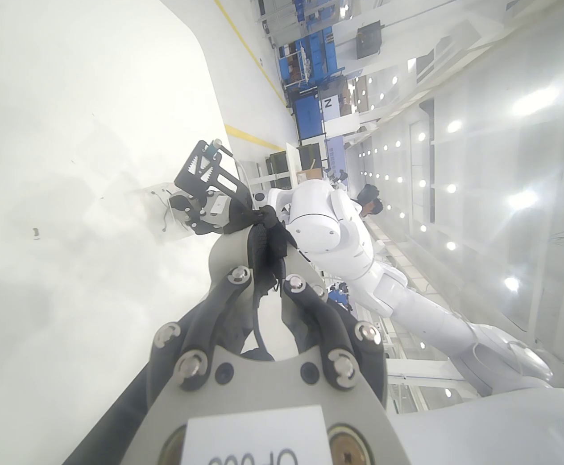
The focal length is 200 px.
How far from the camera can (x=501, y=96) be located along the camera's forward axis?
3824mm

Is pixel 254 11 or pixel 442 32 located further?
pixel 442 32

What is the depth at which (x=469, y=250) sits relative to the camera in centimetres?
466.7

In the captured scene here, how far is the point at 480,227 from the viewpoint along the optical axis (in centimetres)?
439.4

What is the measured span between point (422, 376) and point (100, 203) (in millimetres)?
6028

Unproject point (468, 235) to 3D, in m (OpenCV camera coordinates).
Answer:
(4.129, 0.061, 4.654)

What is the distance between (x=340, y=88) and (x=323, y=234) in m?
6.657

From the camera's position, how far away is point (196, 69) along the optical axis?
0.489 metres

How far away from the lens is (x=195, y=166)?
241mm

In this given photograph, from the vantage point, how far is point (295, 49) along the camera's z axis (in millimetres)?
4780

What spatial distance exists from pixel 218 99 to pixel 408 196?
6.354 metres

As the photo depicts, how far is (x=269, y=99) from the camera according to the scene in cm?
385.5

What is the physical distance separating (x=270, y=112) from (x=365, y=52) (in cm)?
299.5

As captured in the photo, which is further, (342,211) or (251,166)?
(251,166)

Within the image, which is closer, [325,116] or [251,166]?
[251,166]

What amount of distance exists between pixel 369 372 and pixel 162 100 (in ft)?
1.618

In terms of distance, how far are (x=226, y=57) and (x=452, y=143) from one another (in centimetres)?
524.0

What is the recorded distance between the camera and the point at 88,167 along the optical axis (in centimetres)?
23.5

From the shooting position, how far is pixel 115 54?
0.288 metres

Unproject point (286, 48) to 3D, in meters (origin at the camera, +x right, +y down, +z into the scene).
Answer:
(0.081, -4.405, 4.763)

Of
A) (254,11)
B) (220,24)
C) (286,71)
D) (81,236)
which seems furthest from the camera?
(286,71)

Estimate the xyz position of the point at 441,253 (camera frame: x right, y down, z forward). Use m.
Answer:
(4.100, 0.557, 5.394)

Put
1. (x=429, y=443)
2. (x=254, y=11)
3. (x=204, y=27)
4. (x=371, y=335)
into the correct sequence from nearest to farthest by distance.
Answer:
(x=371, y=335) < (x=429, y=443) < (x=204, y=27) < (x=254, y=11)
